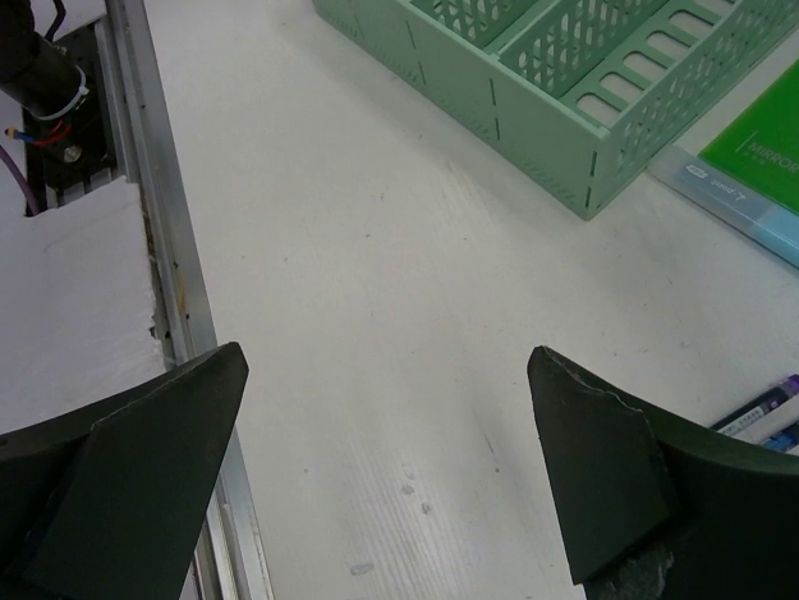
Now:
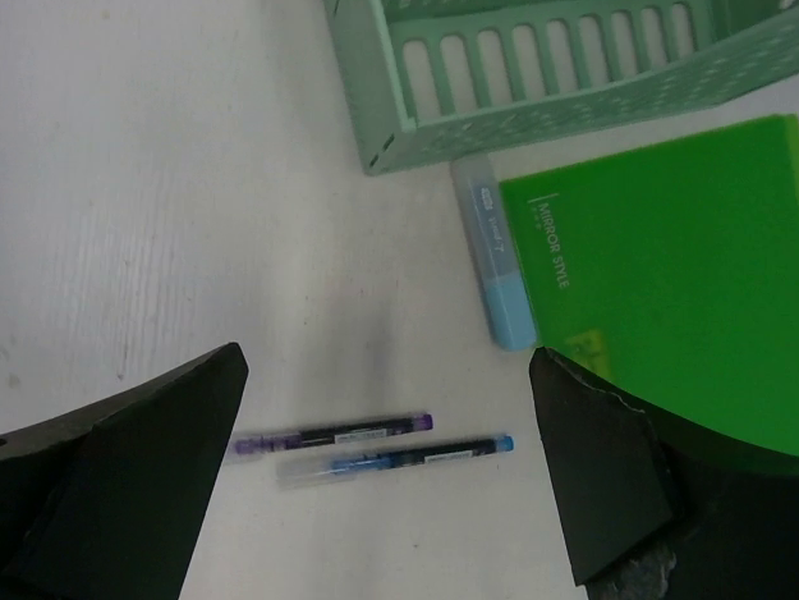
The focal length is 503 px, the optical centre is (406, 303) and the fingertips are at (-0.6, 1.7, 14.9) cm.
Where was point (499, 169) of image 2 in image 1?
[689, 147]
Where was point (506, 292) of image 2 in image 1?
[776, 227]
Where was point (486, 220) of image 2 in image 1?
[709, 185]
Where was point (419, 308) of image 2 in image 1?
[705, 289]
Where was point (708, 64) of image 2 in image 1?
out of view
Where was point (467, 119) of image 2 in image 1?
[639, 104]
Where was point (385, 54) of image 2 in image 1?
[558, 108]
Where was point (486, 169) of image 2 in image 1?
[678, 153]
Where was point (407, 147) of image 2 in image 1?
[608, 165]
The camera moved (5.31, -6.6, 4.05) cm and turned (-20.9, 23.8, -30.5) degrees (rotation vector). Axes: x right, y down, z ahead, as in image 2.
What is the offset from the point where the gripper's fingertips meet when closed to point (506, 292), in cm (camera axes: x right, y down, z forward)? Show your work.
Same point in image 1: (776, 227)
Lens distortion: small
With the camera's turn undone = (776, 227) rotated by (20.9, -23.8, 30.5) degrees = (568, 193)
Disparity in y = 193 − 292 = -99 px
Pixels from centre = 193 − 303 = -110 px
Depth = (focal length × move down − pixels from centre × move ahead) / disparity = (503 × (-6.6) − (-110) × 4.05) / (-99) = (-3319.8 − (-445.5)) / (-99) = -2874.3 / (-99) = 29.0 cm
Right of the camera = (x − centre x) × depth / focal length = (506 − 406) × 29.0 / 503 = 5.8 cm
Down from the camera = (y − centre y) × depth / focal length = (292 − 303) × 29.0 / 503 = -0.6 cm
Offset = (right, down, depth) − fingertips = (5.8, -0.6, 29.0) − (-0.6, 1.7, 14.9) = (6.4, -2.3, 14.1) cm
If I closed now, would that point be between the fingertips? no
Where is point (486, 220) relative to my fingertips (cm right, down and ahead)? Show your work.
Same point in image 1: (709, 185)
Lens distortion: small
With the camera's turn undone = (709, 185) rotated by (20.9, -23.8, 30.5) degrees = (554, 128)
Disparity in y = 128 − 220 = -92 px
Pixels from centre = 128 − 303 = -175 px
Depth = (focal length × move down − pixels from centre × move ahead) / disparity = (503 × (-6.6) − (-175) × 4.05) / (-92) = (-3319.8 − (-708.75)) / (-92) = -2611.05 / (-92) = 28.4 cm
Right of the camera = (x − centre x) × depth / focal length = (486 − 406) × 28.4 / 503 = 4.5 cm
Down from the camera = (y − centre y) × depth / focal length = (220 − 303) × 28.4 / 503 = -4.7 cm
Offset = (right, down, depth) − fingertips = (4.5, -4.7, 28.4) − (-0.6, 1.7, 14.9) = (5.1, -6.4, 13.5) cm
If I closed now, would that point be between the fingertips? no
